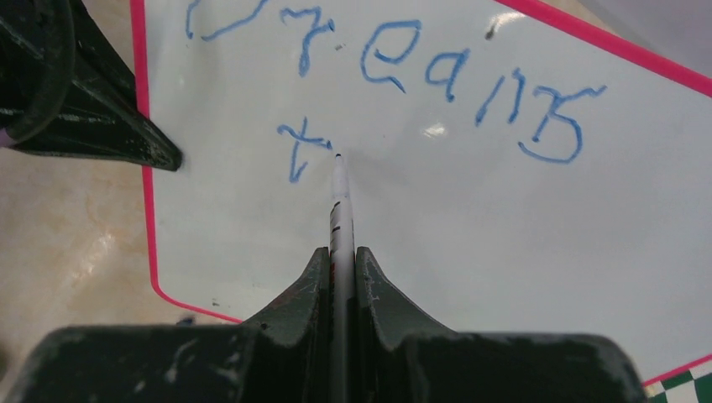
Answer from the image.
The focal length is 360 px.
- Which is at less depth: the spot at pixel (x=450, y=306) or the spot at pixel (x=116, y=239)?
[1] the spot at pixel (x=450, y=306)
[2] the spot at pixel (x=116, y=239)
- 1
- Is the spot at pixel (x=180, y=202) or the spot at pixel (x=673, y=187) the nearer one?
[1] the spot at pixel (x=673, y=187)
[2] the spot at pixel (x=180, y=202)
- 1
- Which is farther away in this picture, the spot at pixel (x=160, y=381) or the spot at pixel (x=659, y=322)?
[1] the spot at pixel (x=160, y=381)
[2] the spot at pixel (x=659, y=322)
- 2
- What distance separates the spot at pixel (x=523, y=55) from the camera?
[1] 25.1 cm
[2] 14.7 cm
- 2
- Say how far the spot at pixel (x=180, y=202) is from the spot at pixel (x=116, y=239).
[1] 16.1 cm
[2] 9.3 cm
[3] 27.8 cm
- 1
- Give an estimate of the distance between the spot at pixel (x=160, y=381) and the spot at pixel (x=659, y=322).
[1] 12.0 cm
[2] 19.7 cm
[3] 32.3 cm
- 3
- How far apart, point to point, are the spot at pixel (x=523, y=55) and the spot at pixel (x=673, y=187)?
[1] 10.7 cm
[2] 23.6 cm
- 1
